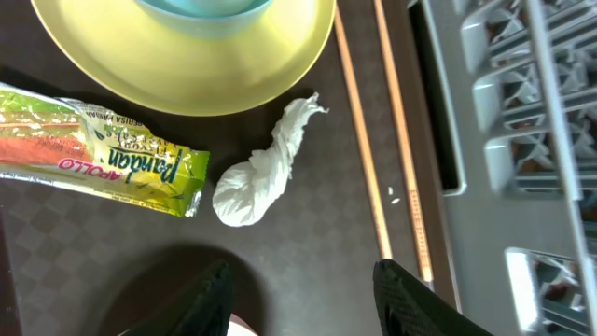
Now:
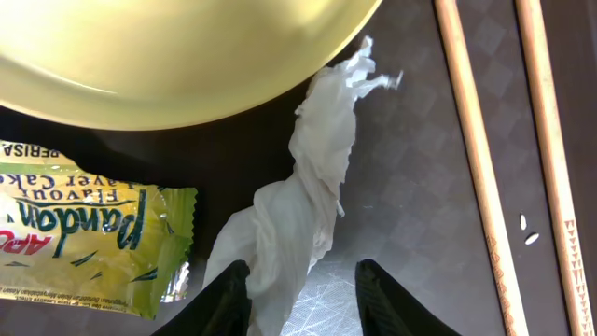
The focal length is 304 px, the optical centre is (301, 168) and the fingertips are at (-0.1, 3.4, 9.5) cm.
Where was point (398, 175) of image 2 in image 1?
[321, 157]
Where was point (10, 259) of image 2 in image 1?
[103, 180]
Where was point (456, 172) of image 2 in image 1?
[353, 158]
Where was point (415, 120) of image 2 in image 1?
[331, 129]
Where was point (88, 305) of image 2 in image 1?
[147, 205]
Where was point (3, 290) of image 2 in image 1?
[104, 192]
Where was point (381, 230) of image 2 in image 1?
[310, 187]
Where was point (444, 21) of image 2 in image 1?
[347, 80]
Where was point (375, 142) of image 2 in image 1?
[310, 139]
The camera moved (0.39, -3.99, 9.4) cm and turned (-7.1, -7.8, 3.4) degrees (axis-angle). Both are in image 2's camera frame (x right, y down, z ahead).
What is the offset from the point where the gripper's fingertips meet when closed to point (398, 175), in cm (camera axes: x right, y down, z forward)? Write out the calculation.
Same point in image 1: (321, 157)
Lens distortion: small
Corrected for the turn = (321, 157) rotated by (7.1, 7.8, -3.4) degrees = (362, 116)
Shift in y = 116 - 175 = -59 px
Pixels from centre = 116 - 168 = -52 px
Depth = (focal length * move down - pixels from centre * move ahead) / shift = (304 * (-3.99) - (-52) * 9.4) / (-59) = (-1212.96 - (-488.8)) / (-59) = -724.16 / (-59) = 12.3 cm
Right of the camera = (x - centre x) * depth / focal length = (398 - 301) * 12.3 / 304 = 3.9 cm
Down from the camera = (y - centre y) * depth / focal length = (175 - 168) * 12.3 / 304 = 0.3 cm
From the fingertips = (right, down, depth) - fingertips = (3.9, 0.3, 12.3) - (-0.1, 3.4, 9.5) = (4.0, -3.1, 2.8) cm
If I closed now, would that point be between the fingertips? no
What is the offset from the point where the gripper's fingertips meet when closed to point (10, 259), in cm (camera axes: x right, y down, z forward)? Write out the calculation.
Same point in image 1: (103, 180)
Lens distortion: small
Corrected for the turn = (103, 180) rotated by (7.1, 7.8, -3.4) degrees = (157, 152)
Shift in x = 157 - 10 = 147 px
Pixels from centre = 157 - 301 = -144 px
Depth = (focal length * move right - pixels from centre * move ahead) / shift = (304 * 0.39 - (-144) * 9.4) / 147 = (118.56 - (-1353.6)) / 147 = 1472.16 / 147 = 10.0 cm
Right of the camera = (x - centre x) * depth / focal length = (10 - 301) * 10.0 / 304 = -9.6 cm
Down from the camera = (y - centre y) * depth / focal length = (259 - 168) * 10.0 / 304 = 3.0 cm
From the fingertips = (right, down, depth) - fingertips = (-9.6, 3.0, 10.0) - (-0.1, 3.4, 9.5) = (-9.5, -0.4, 0.5) cm
If I closed now, would that point be between the fingertips? no
